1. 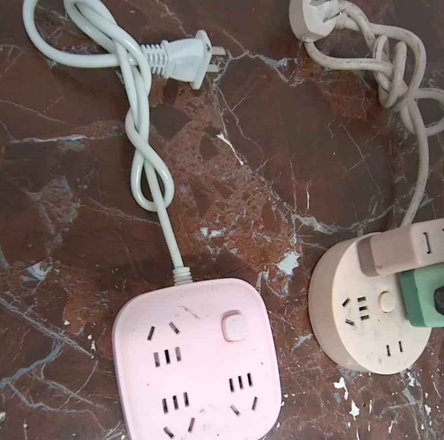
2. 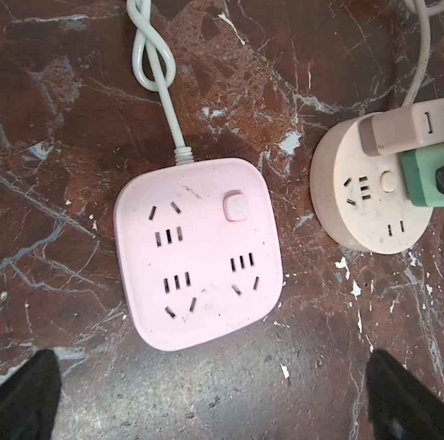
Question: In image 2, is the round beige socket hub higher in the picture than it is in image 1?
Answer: Yes.

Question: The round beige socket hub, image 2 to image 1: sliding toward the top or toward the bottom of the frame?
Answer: Toward the bottom.

